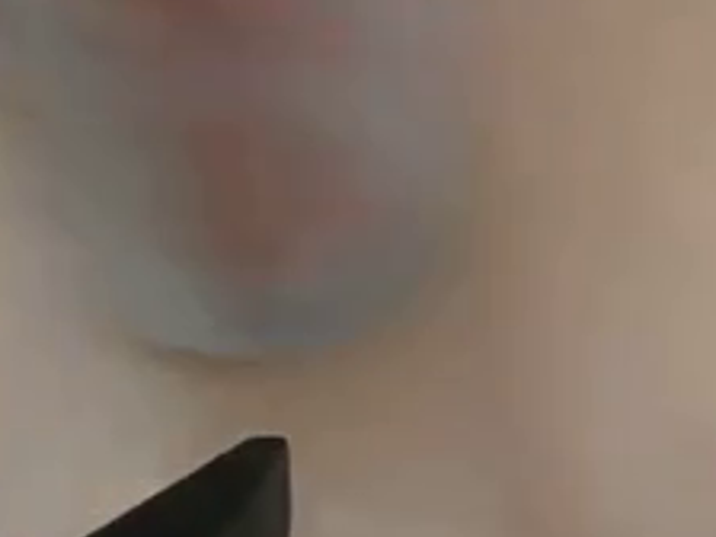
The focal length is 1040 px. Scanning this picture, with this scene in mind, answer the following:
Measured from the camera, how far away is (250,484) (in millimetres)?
91

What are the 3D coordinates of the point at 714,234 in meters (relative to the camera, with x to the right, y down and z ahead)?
(0.064, -0.006, 0.180)

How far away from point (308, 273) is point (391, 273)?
1.4 centimetres

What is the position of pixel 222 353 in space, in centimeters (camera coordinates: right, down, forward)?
(-2.2, 1.4, 17.2)

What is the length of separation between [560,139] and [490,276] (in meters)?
0.03

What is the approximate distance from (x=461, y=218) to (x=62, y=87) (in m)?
0.07

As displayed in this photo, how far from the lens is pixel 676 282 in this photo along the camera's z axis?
0.18 metres

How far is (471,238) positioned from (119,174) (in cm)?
6.2

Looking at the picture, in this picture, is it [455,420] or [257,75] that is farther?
[257,75]

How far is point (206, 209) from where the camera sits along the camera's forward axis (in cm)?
18.2

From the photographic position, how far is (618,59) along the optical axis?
195 mm

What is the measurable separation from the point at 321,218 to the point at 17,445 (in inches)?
2.40

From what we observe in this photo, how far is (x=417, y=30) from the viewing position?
0.20m

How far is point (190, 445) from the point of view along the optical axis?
0.17m

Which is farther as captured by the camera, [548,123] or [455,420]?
[548,123]

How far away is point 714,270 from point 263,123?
84 millimetres

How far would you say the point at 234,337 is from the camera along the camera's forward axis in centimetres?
17.3

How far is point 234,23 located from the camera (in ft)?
0.65

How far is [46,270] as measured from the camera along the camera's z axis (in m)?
0.18

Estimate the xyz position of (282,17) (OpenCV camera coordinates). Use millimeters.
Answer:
(-14, -47, 198)
